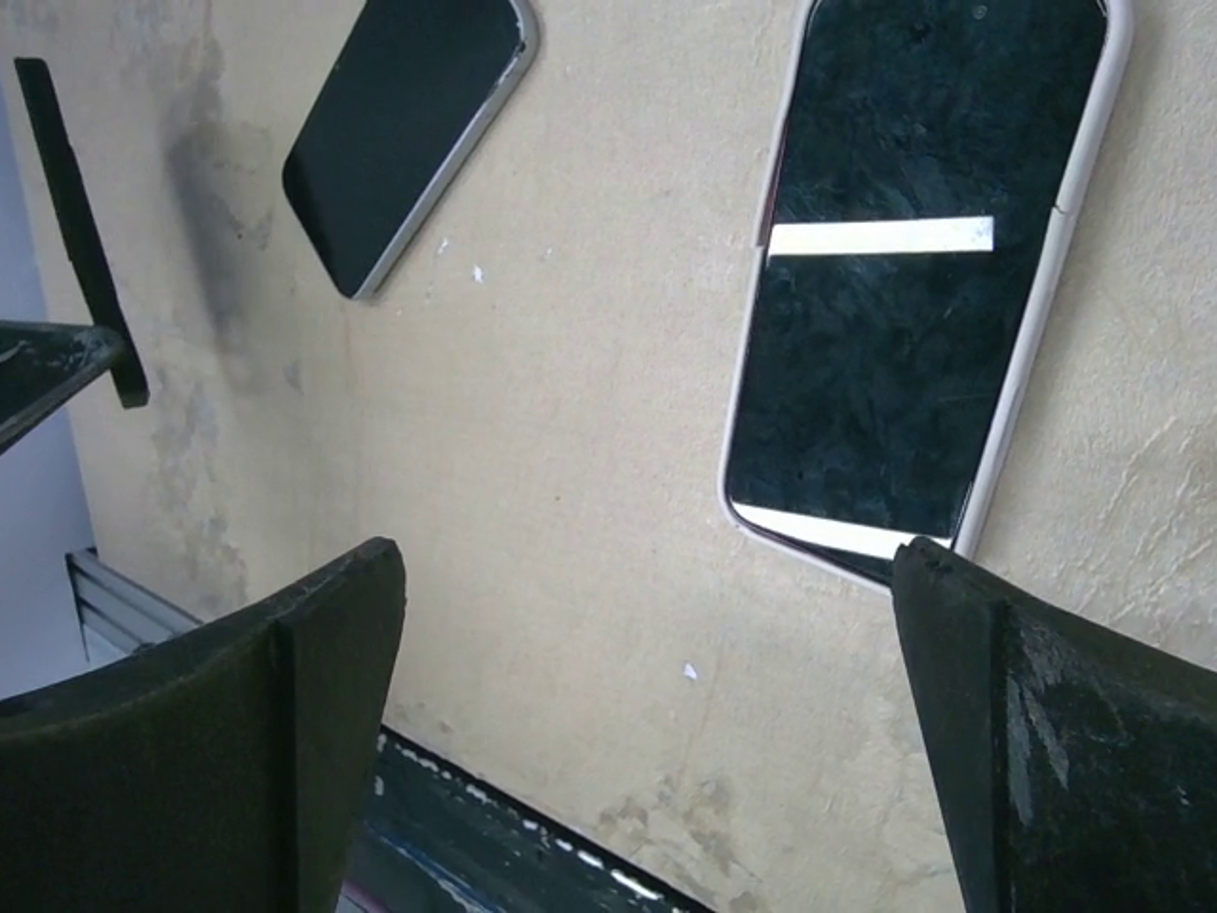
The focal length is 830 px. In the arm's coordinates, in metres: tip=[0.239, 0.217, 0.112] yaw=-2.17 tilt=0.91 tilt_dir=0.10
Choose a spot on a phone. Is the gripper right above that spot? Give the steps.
Phone: pixel (953, 94)
Going straight down, the gripper lands at: (867, 464)
Error right in the image ≈ 0.016 m
Error up in the image ≈ 0.088 m
Image right, in the arm's axes = (cos(yaw), sin(yaw)) = (cos(-2.17), sin(-2.17)) = (-0.564, -0.826)
Image up, in the arm's axes = (-sin(yaw), cos(yaw)) = (0.826, -0.564)
Move = error right × image right + error up × image up = 0.016 × (-0.564, -0.826) + 0.088 × (0.826, -0.564) = (0.064, -0.063) m
Target = tip + move = (0.239, 0.217) + (0.064, -0.063) = (0.303, 0.154) m
Length of the move = √(0.064² + (-0.063)²) = 0.090 m
Lined up (within 0.02 m)? 0.090 ≥ 0.02, so no
